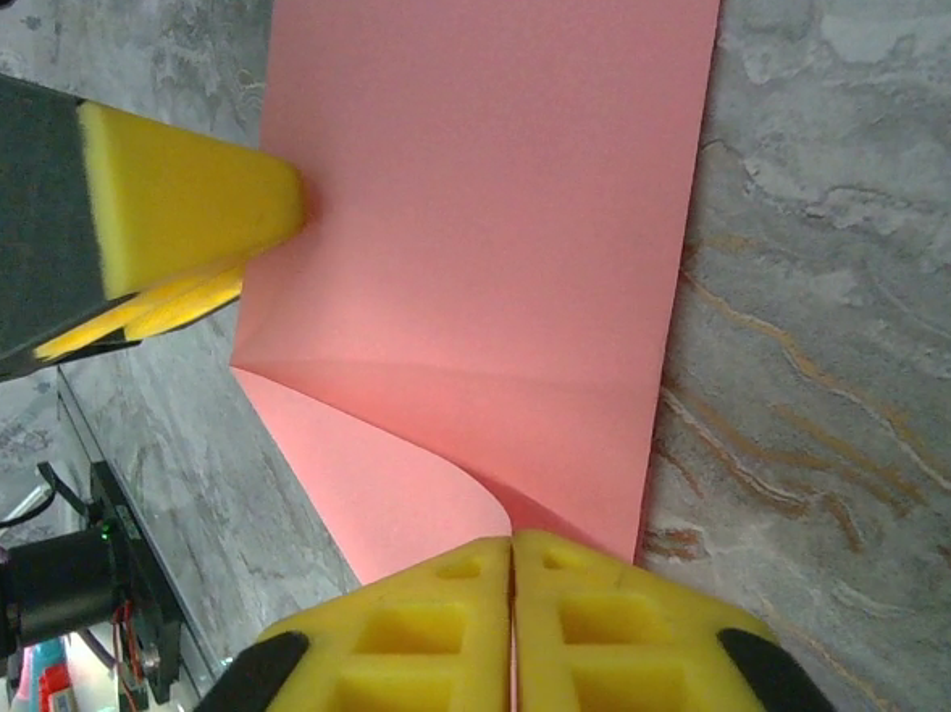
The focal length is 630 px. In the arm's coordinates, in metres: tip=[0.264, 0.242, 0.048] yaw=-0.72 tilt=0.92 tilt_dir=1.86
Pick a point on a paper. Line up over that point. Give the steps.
Paper: at (483, 105)
Where the gripper would land: (643, 516)
Gap right in the picture: about -0.032 m
Gap up in the picture: about 0.081 m
Picture right, in the arm's axes = (cos(yaw), sin(yaw)) = (cos(-0.72), sin(-0.72)) = (0.752, -0.659)
Picture up, in the arm's axes = (-sin(yaw), cos(yaw)) = (0.659, 0.752)
Move = gap right * picture right + gap up * picture up = -0.032 * (0.752, -0.659) + 0.081 * (0.659, 0.752) = (0.029, 0.082) m
Goal = tip + move = (0.264, 0.242) + (0.029, 0.082) = (0.293, 0.324) m
Length of the move = sqrt(0.029^2 + 0.082^2) = 0.087 m
Lined up before moving (within 0.02 m)? 0.087 >= 0.02, so no
